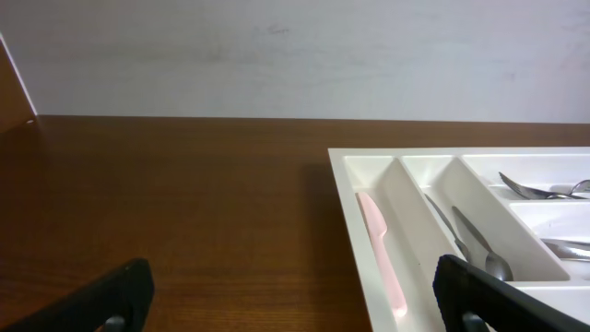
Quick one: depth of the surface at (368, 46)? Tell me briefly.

Around 55.2cm.

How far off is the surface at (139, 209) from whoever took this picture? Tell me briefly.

About 37.8cm.

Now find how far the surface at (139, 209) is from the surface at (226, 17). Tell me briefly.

Somewhere around 36.3cm.

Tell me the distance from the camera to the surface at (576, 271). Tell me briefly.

Depth: 30.4cm.

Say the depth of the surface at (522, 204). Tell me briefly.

About 32.7cm from the camera.

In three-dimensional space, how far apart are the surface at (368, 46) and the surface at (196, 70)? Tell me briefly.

approx 33.0cm

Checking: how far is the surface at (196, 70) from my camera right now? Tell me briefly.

Approximately 58.0cm.

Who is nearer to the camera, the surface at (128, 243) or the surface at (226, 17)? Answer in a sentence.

That's the surface at (128, 243).

